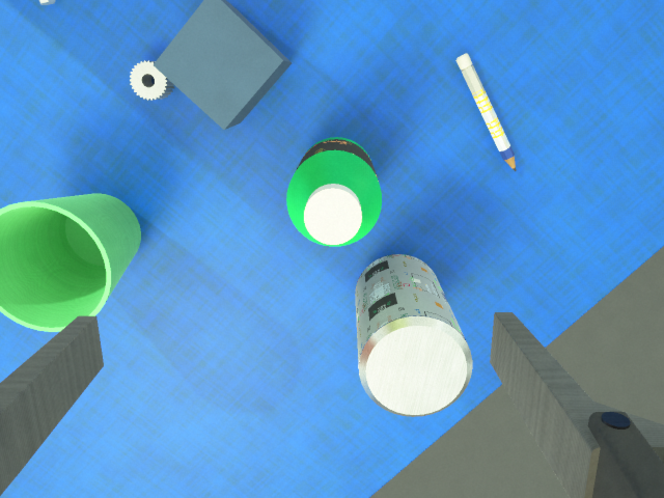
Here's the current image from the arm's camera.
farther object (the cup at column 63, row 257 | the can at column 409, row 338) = cup
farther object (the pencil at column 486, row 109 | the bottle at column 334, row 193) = pencil
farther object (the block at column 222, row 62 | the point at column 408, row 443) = point at column 408, row 443
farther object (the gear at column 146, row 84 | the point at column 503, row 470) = point at column 503, row 470
